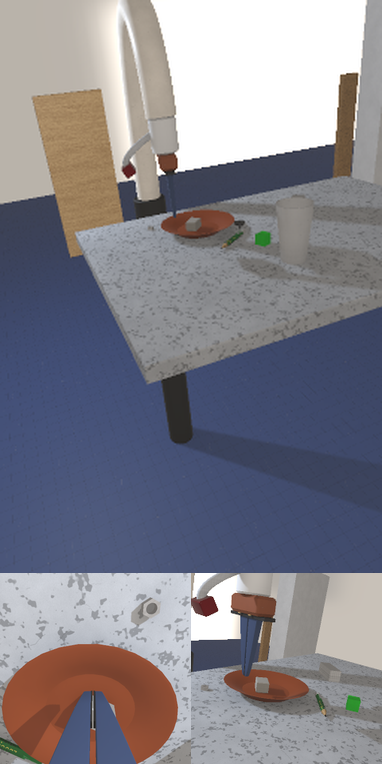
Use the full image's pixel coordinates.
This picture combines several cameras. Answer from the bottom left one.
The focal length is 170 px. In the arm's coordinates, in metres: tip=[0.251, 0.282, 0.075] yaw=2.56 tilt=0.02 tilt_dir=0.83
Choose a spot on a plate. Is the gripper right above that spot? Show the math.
Plate: at (75, 672)
Going straight down, the gripper lands at: (93, 672)
Gap right in the image ≈ -0.017 m
Gap up in the image ≈ 0.000 m
Image right, in the arm's axes = (cos(yaw), sin(yaw)) = (cos(2.56), sin(2.56)) = (-0.836, 0.549)
Image up, in the arm's axes = (-sin(yaw), cos(yaw)) = (-0.549, -0.836)
Move = gap right · image right + gap up · image up = -0.017 · (-0.836, 0.549) + 0.000 · (-0.549, -0.836) = (0.014, -0.009) m
New position = tip + move = (0.251, 0.282) + (0.014, -0.009) = (0.265, 0.273) m
Length of the move = √(0.014² + (-0.009)²) = 0.017 m
Lined up (within 0.02 m)? 0.017 < 0.02, so yes
